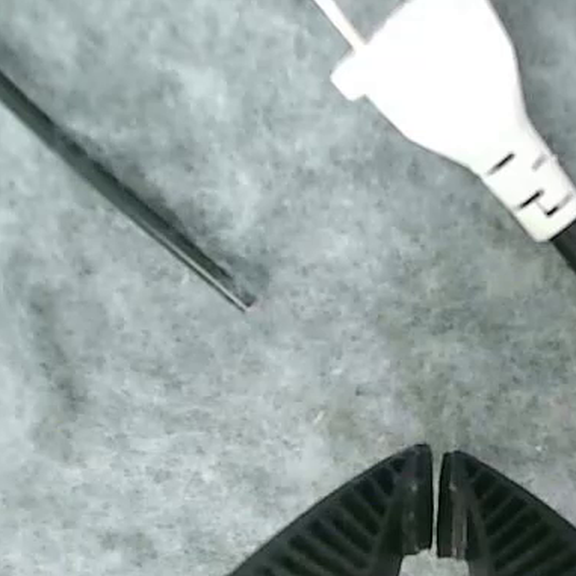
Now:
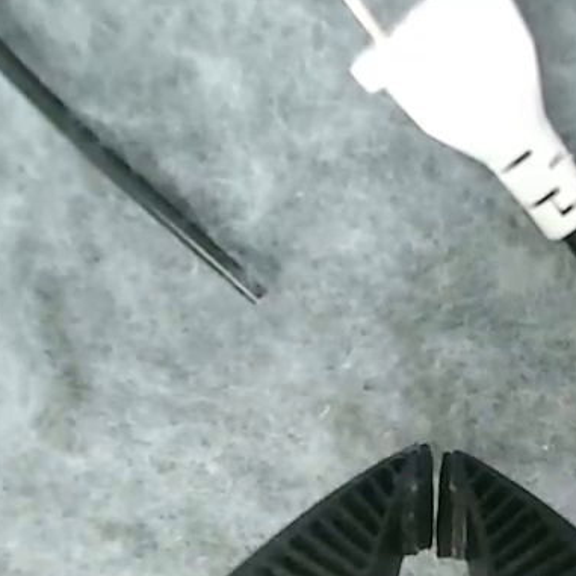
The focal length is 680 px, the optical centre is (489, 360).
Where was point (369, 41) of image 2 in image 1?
[349, 49]
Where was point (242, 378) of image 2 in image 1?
[235, 386]
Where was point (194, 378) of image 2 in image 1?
[187, 387]
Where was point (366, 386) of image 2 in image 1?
[358, 391]
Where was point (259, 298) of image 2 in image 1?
[248, 306]
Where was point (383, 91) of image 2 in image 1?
[364, 98]
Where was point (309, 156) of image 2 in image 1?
[294, 164]
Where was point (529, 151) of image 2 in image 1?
[512, 154]
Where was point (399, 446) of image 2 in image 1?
[395, 449]
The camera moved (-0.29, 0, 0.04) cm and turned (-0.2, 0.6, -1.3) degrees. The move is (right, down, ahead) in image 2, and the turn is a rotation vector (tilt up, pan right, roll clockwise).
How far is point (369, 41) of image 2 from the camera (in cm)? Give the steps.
Same point in image 1: (349, 49)
Lens distortion: small
Without the rotation = (349, 49) rotated by (0.2, -0.6, 1.3) degrees = (348, 42)
Shift in x = 348 − 369 = -21 px
Pixels from centre = 348 − 489 = -141 px
Depth = (focal length × move right − pixels from centre × move ahead) / shift = (680 × (-0.29) − (-141) × 0.04) / (-21) = (-197.2 − (-5.64)) / (-21) = -191.56 / (-21) = 9.1 cm
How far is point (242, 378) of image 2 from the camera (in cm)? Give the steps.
Same point in image 1: (235, 386)
Lens distortion: small
Without the rotation = (235, 386) rotated by (0.2, -0.6, 1.3) degrees = (226, 378)
Shift in x = 226 − 242 = -16 px
Pixels from centre = 226 − 489 = -263 px
Depth = (focal length × move right − pixels from centre × move ahead) / shift = (680 × (-0.29) − (-263) × 0.04) / (-16) = (-197.2 − (-10.52)) / (-16) = -186.68 / (-16) = 11.7 cm
